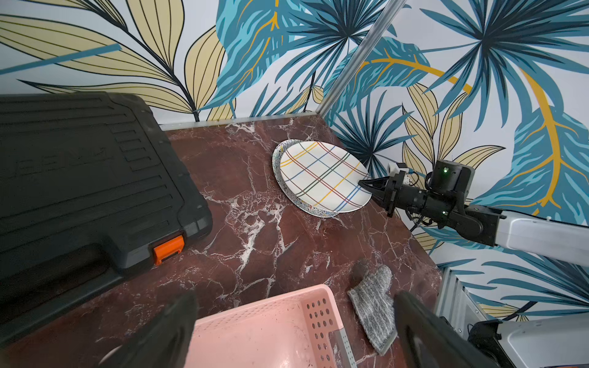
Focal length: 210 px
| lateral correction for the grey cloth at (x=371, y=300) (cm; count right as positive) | 16.5 |
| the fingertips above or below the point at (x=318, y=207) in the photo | below |
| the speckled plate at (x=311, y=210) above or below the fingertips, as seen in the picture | above |
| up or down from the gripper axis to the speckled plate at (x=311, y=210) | down |
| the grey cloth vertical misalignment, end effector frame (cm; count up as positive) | -32.2 |
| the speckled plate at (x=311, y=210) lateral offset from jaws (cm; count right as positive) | 4.6 |
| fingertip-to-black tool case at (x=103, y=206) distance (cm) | 28.9 |
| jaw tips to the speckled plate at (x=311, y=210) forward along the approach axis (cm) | 38.1 |
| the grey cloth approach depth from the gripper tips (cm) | 22.5 |
